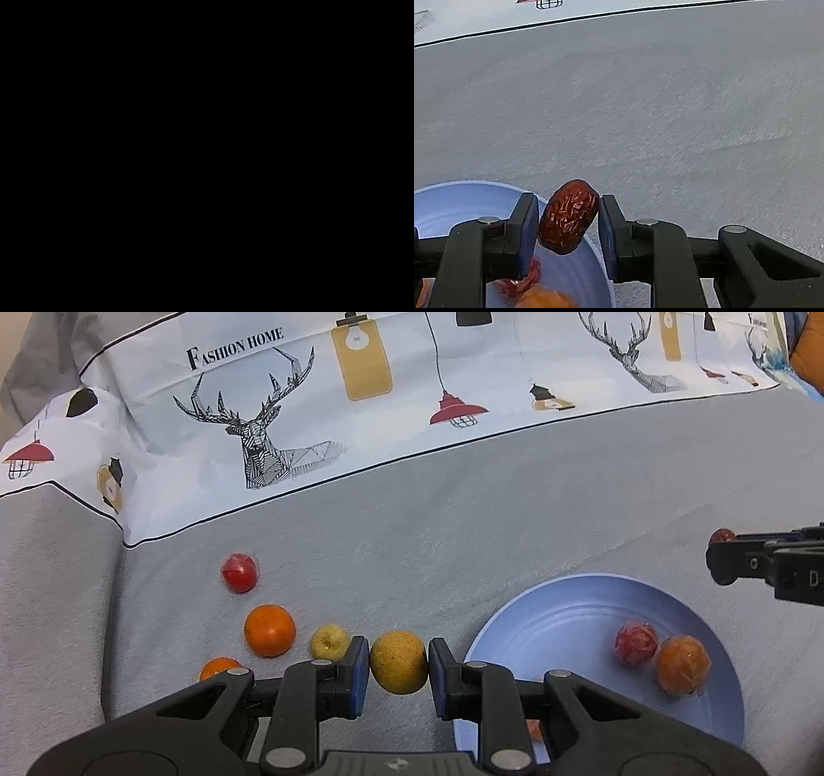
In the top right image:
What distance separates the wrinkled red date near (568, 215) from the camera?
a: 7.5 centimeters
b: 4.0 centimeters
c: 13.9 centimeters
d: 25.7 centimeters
c
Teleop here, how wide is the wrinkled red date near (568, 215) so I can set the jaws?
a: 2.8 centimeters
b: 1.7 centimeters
b
